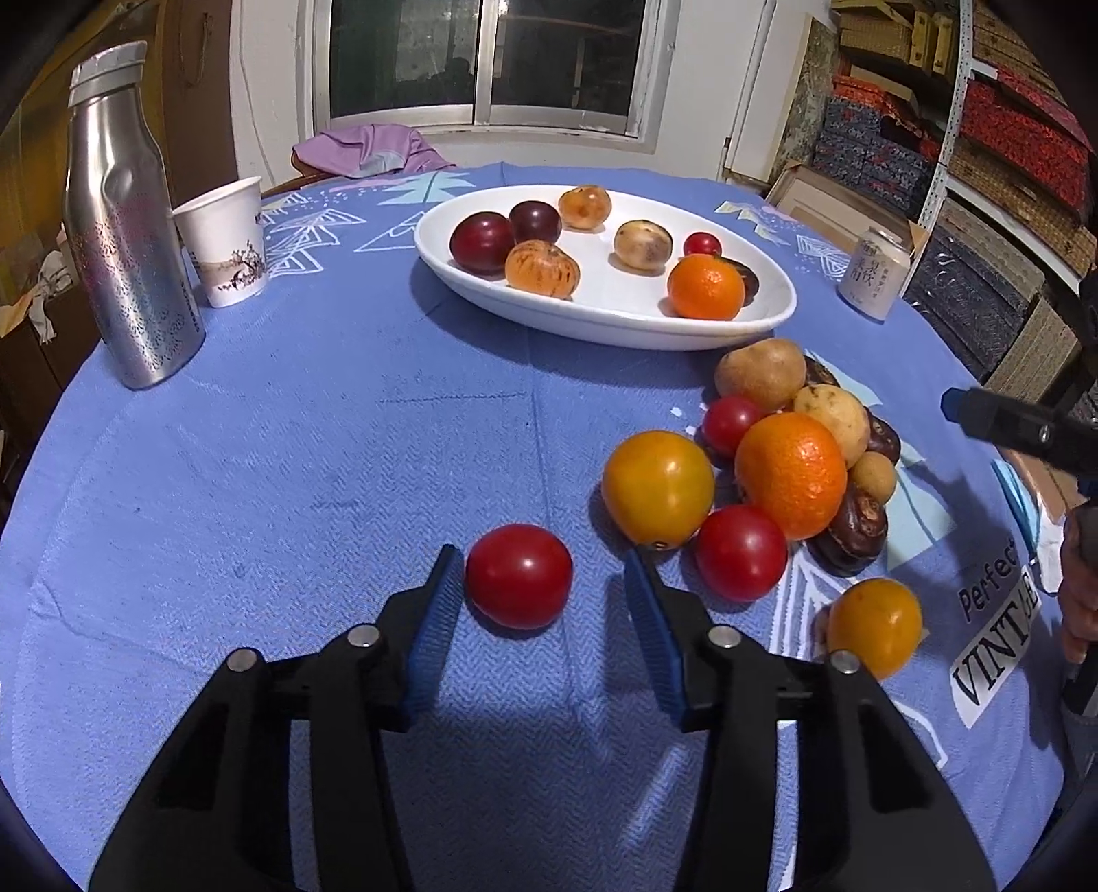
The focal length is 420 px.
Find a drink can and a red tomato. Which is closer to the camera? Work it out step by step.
Drink can: at (878, 275), depth ~ 29.2 cm
Red tomato: at (519, 575), depth ~ 10.5 cm
Comparison: 10.5 < 29.2
Closer to the camera: red tomato
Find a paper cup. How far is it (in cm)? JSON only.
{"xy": [222, 241], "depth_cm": 19.5}
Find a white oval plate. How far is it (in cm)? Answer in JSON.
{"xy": [617, 323], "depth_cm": 17.0}
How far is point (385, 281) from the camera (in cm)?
25.0
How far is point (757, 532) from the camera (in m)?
0.118
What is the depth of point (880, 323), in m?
0.328
